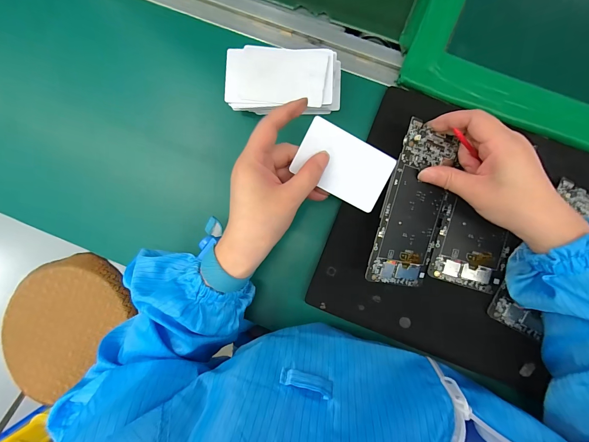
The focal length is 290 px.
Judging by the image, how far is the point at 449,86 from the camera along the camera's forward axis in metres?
0.309

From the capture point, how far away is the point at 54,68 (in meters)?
0.402

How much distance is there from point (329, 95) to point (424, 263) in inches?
7.78

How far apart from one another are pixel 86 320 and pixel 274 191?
0.633m

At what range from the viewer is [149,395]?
19.9 centimetres

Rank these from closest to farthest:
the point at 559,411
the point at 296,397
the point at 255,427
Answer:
the point at 255,427
the point at 296,397
the point at 559,411

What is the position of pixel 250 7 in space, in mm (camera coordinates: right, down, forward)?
(-51, -248, 341)

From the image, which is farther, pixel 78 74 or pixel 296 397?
pixel 78 74

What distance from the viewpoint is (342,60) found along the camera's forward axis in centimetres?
33.5

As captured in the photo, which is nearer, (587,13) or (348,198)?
(348,198)

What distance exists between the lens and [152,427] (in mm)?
176

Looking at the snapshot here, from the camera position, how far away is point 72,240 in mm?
447

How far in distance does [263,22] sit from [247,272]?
293 mm

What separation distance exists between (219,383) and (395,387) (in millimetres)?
135

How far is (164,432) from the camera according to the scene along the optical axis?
0.579ft

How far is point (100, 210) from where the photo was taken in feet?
1.586

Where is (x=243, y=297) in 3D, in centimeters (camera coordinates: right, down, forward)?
(-4.9, 7.3, 27.7)

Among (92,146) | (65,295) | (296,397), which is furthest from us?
(65,295)

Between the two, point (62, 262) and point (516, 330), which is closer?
point (516, 330)

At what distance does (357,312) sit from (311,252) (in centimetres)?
8.2

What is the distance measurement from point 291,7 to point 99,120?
336mm

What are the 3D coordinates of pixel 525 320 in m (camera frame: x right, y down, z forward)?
(0.233, 0.100, 0.297)

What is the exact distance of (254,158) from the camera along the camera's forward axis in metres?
0.231
